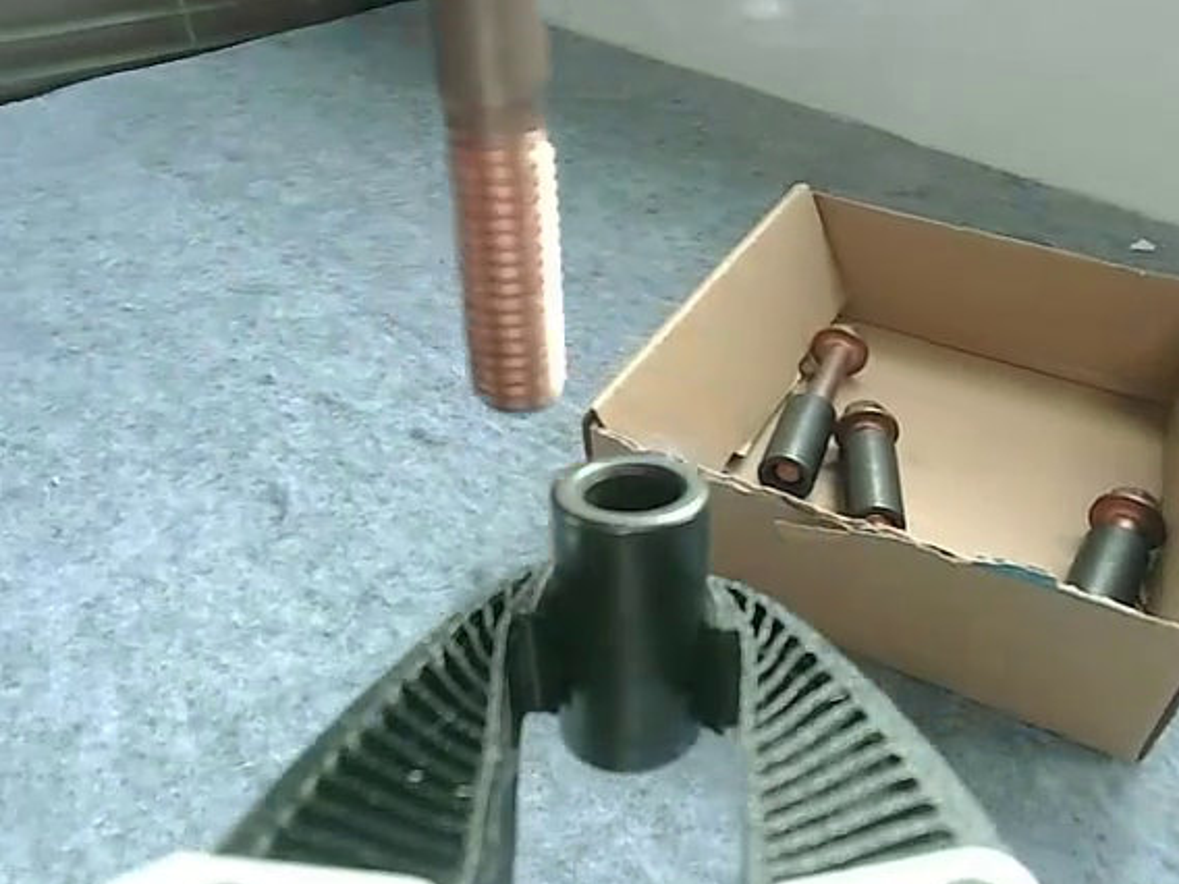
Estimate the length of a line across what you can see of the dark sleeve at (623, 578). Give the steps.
Physical size: about 3.8 cm
Edge pixels: (623, 453), (623, 772)
Size in pixels = 772 - 453 = 319 px
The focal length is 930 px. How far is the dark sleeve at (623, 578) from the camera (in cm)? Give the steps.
Depth = focal length * physical size / size in pixels = 930 * 3.8 / 319 = 11.1 cm
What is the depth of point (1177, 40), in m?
0.400
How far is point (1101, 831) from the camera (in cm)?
21.1
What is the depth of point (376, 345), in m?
0.355
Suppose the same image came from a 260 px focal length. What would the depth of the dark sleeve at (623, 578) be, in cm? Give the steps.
Depth = focal length * physical size / size in pixels = 260 * 3.8 / 319 = 3.1 cm
